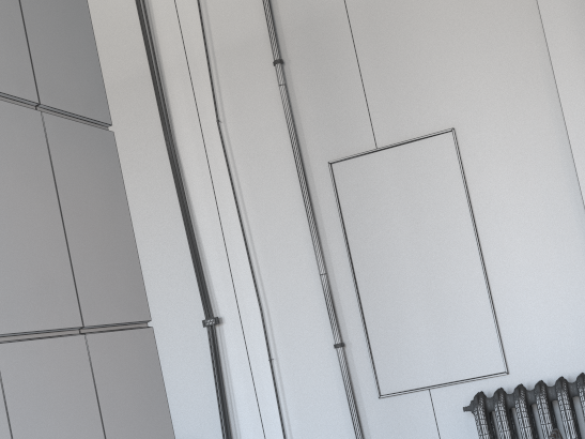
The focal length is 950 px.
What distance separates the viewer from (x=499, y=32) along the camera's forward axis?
5.03 metres

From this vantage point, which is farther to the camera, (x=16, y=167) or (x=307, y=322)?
(x=307, y=322)

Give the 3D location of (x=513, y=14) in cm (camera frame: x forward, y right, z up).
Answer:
(502, 116, 107)

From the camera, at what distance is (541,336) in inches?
191

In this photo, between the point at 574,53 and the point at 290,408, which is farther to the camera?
the point at 290,408

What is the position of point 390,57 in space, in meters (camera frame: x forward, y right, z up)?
(5.23, 0.54, 0.88)

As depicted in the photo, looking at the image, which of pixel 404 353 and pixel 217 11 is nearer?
pixel 404 353

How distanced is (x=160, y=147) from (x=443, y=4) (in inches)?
71.5

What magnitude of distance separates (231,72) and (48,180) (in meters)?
2.30

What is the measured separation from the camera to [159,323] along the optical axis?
5.60 meters

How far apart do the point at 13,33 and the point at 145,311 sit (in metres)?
1.16

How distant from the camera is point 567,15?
15.6 ft

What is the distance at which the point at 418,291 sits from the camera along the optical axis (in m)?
5.09

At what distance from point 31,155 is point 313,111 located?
2286mm

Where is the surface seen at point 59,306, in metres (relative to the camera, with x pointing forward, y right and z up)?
(3.27, -0.80, -0.30)

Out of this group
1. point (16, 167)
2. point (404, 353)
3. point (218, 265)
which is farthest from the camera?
point (218, 265)

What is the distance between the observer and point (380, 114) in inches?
206

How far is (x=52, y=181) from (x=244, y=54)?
91.0 inches

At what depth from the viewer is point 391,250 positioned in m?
5.15

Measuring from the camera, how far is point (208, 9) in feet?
18.4

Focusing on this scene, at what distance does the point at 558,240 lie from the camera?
4.87 m

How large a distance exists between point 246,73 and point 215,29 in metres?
0.33

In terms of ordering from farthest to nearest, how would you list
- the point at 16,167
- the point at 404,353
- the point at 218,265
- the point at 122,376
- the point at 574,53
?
1. the point at 218,265
2. the point at 404,353
3. the point at 574,53
4. the point at 122,376
5. the point at 16,167
